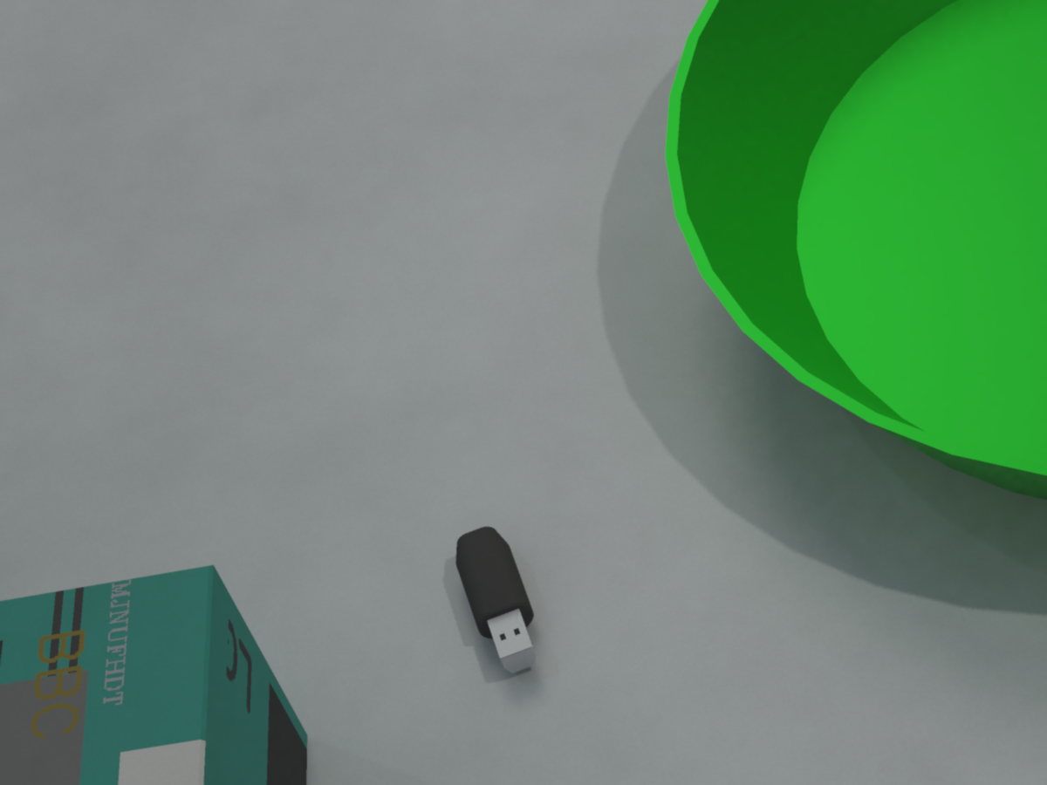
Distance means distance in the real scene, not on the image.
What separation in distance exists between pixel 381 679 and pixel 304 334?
11.6cm

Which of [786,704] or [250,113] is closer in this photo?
[786,704]

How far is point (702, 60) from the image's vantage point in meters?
0.661

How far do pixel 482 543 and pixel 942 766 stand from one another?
0.405 feet

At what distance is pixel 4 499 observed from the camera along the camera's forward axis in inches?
26.68

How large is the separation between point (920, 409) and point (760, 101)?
101 mm

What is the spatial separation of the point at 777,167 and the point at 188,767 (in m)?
0.242

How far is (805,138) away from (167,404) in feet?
0.603

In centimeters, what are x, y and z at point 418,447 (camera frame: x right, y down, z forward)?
(-2.7, 1.4, 65.7)

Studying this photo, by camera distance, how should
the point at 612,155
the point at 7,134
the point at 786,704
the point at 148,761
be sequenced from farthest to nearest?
the point at 7,134 → the point at 612,155 → the point at 786,704 → the point at 148,761

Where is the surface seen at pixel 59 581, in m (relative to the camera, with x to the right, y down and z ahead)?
(-0.118, 0.048, 0.656)

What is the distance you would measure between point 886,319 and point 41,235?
248 millimetres

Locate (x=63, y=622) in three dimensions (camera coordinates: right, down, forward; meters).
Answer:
(-0.099, 0.049, 0.553)

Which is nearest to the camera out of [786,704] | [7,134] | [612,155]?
[786,704]

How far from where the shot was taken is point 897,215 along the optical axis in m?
0.664

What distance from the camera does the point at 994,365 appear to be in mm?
627

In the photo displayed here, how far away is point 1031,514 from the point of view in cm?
60.2

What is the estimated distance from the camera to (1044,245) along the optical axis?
2.122 ft

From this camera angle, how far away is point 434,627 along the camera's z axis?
0.621 metres

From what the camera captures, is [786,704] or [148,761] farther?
[786,704]

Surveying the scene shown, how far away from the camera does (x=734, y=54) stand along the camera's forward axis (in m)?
0.670

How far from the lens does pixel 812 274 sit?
658mm

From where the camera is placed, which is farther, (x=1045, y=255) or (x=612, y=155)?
(x=612, y=155)
